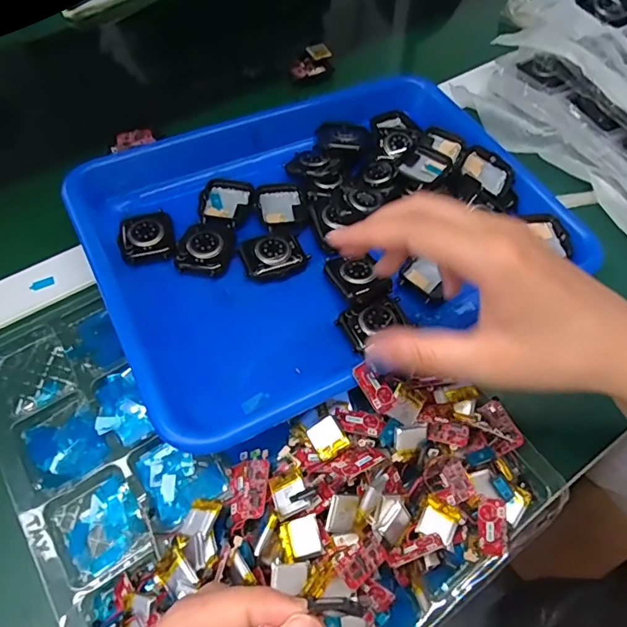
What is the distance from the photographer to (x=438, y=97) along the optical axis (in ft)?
1.430

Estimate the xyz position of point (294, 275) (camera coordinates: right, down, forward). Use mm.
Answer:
(-13, -26, 336)

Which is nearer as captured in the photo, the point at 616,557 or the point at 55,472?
the point at 55,472

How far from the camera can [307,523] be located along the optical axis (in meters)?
0.244

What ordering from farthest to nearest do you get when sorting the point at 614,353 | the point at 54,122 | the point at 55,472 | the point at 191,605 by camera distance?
the point at 54,122 → the point at 55,472 → the point at 614,353 → the point at 191,605

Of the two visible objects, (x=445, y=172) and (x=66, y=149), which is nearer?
(x=445, y=172)

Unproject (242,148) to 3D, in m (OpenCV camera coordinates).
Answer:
(-0.058, -0.136, 0.403)

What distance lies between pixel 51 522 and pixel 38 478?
1.07 inches

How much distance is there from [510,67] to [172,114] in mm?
594

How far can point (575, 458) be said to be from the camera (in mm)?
291

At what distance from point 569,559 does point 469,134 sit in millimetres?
650

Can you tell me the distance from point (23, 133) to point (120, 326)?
0.863 m

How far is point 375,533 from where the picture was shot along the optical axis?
0.249 meters

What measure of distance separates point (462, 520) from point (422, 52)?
90.6 centimetres

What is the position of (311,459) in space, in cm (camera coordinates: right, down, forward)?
(-0.1, 8.2, 27.5)

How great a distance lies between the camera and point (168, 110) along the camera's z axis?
0.845 meters

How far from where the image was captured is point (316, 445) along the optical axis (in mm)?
273

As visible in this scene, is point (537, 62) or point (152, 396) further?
point (537, 62)

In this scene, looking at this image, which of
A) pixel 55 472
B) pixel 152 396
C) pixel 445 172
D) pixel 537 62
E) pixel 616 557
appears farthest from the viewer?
pixel 616 557

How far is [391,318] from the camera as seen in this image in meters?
0.315

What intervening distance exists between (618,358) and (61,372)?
31.1 centimetres

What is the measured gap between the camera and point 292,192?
1.244 feet

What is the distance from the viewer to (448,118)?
0.430 m
